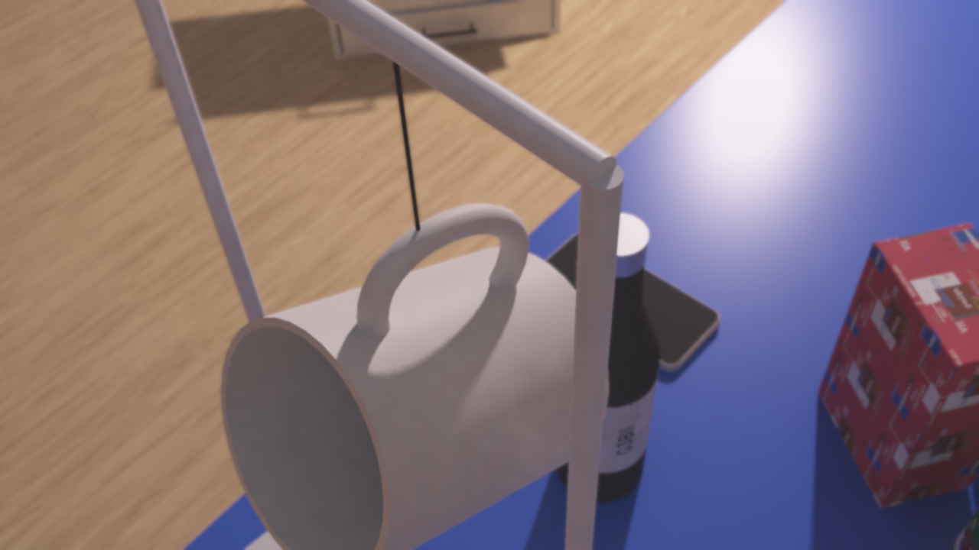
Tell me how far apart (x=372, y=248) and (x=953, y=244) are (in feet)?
4.970

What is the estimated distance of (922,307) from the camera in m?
0.567

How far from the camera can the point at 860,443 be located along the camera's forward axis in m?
0.669

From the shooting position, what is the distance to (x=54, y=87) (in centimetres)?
240.9

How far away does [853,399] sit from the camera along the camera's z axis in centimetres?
66.7

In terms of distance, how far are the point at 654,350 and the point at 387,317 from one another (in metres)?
0.296

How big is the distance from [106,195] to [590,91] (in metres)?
1.101

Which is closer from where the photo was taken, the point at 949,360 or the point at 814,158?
the point at 949,360

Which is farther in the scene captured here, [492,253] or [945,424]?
[945,424]

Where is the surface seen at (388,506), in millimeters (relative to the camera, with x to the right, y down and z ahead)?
(-30, 67, 292)

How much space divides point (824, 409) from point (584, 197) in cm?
55.4

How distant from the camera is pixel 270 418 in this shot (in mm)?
361

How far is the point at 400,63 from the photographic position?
243 millimetres

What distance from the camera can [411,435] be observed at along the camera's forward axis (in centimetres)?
29.6

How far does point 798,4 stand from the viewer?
103.3 cm

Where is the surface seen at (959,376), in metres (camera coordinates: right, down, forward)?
(0.257, 0.056, 0.549)

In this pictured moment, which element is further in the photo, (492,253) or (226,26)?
(226,26)
